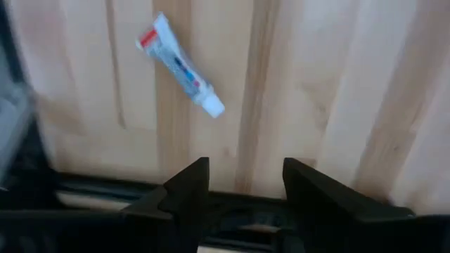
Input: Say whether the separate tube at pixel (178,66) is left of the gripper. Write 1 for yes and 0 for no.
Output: 1
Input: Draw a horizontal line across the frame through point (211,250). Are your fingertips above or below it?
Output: above
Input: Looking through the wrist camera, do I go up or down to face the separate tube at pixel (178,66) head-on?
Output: up
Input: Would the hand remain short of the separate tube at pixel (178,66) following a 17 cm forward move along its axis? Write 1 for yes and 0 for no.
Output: 0
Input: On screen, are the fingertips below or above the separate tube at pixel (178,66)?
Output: below
